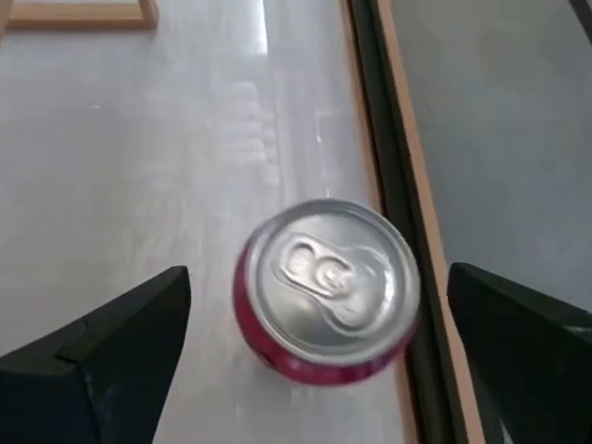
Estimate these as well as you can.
camera depth of the spot at [363, 336]	128 mm
viewer distance to the spot at [391, 334]	129 mm
estimated depth of the spot at [497, 244]	1167 mm
the spot at [49, 174] farther than the spot at [141, 427] by	198 mm
estimated depth of the spot at [570, 410]	69 mm
line length the spot at [570, 410] to the spot at [141, 427]	78 mm
the spot at [297, 19] distance to camera	363 mm
direct distance the spot at [497, 244]–the spot at [391, 334]	1173 mm
